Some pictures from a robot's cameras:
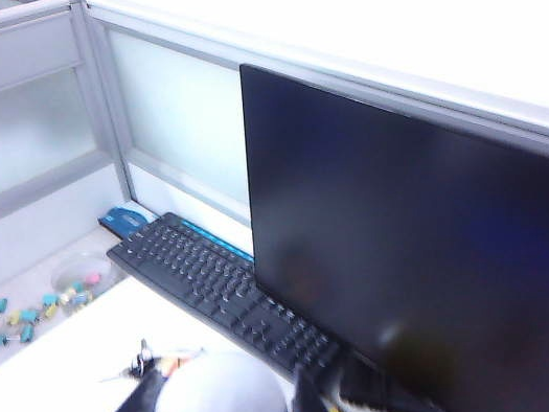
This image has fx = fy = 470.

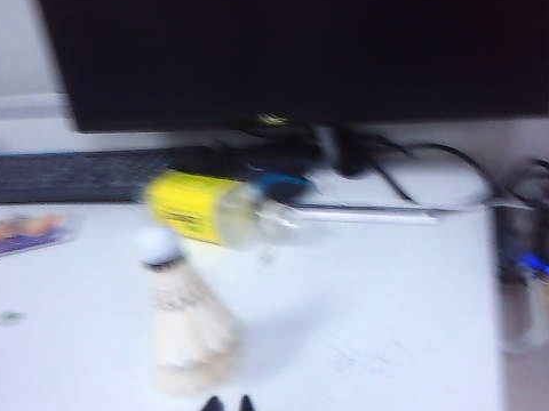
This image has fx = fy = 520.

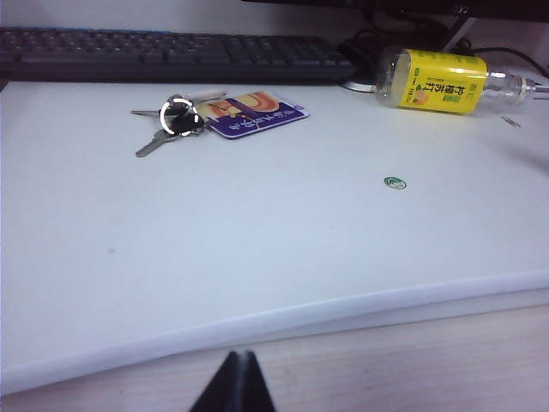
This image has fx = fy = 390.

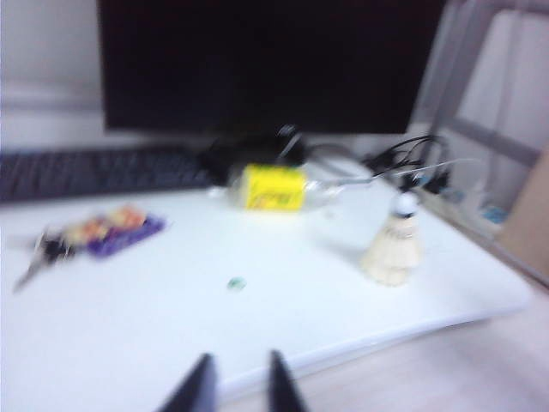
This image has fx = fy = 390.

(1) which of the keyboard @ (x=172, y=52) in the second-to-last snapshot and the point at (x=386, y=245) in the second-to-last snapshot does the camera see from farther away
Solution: The keyboard @ (x=172, y=52) in the second-to-last snapshot
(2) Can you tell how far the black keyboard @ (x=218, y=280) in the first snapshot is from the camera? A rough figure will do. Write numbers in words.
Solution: Seven hundred fifty-one millimetres
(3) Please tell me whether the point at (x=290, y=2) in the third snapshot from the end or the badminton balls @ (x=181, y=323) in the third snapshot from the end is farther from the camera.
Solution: The point at (x=290, y=2) in the third snapshot from the end
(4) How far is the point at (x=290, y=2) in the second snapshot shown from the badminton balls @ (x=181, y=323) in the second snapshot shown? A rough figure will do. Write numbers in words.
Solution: Three hundred twenty-four millimetres
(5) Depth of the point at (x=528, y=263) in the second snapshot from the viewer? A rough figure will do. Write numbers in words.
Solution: Four hundred sixty millimetres
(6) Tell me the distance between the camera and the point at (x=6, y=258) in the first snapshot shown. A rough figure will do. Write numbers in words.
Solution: Eight hundred forty-seven millimetres
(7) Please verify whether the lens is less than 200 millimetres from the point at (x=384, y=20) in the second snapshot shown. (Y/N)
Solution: N
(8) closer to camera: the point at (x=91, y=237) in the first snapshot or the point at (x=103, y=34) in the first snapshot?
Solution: The point at (x=103, y=34) in the first snapshot
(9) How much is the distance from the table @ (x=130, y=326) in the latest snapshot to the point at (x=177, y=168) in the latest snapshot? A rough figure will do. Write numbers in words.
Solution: Two hundred eighty-four millimetres
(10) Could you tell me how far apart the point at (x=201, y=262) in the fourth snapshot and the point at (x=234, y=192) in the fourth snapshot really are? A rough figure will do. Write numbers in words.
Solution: One hundred sixty-eight millimetres
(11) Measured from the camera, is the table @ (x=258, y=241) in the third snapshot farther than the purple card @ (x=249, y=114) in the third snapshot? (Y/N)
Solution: N
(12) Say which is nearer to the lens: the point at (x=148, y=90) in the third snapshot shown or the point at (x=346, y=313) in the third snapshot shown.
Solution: The point at (x=346, y=313) in the third snapshot shown
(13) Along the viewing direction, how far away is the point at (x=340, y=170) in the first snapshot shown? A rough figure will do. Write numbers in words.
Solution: Four hundred thirty-nine millimetres
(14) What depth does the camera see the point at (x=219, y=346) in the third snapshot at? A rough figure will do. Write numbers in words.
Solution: Two hundred twenty-eight millimetres
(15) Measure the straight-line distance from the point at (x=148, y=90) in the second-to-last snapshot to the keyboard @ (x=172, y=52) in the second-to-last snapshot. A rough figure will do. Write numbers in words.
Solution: Sixty millimetres
